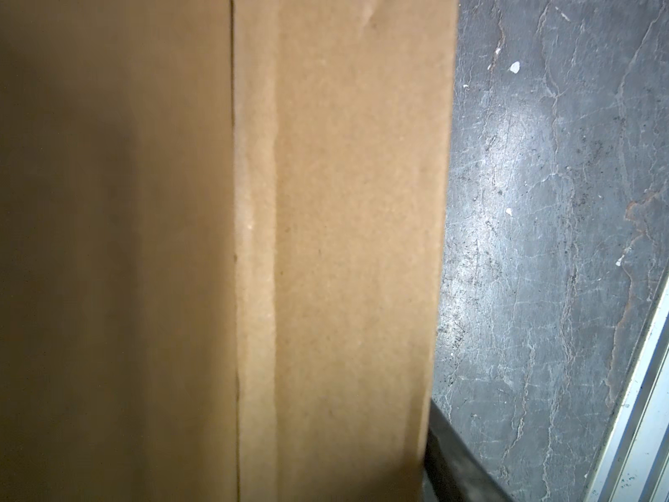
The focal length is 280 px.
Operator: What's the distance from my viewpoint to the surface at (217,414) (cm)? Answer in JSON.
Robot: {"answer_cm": 5.9}
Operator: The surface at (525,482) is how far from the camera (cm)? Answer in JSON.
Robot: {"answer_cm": 24.6}
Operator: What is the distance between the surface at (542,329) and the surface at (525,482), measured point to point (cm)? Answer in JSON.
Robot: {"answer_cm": 12.5}
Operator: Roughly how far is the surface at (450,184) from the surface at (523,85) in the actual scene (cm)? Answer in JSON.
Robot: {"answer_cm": 8.4}
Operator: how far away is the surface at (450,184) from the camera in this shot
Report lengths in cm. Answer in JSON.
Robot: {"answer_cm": 21.6}
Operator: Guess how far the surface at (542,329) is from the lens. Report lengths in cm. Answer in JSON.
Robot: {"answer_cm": 22.8}
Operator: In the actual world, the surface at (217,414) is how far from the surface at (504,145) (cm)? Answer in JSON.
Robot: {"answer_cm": 24.0}
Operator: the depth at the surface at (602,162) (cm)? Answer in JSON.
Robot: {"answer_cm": 21.0}
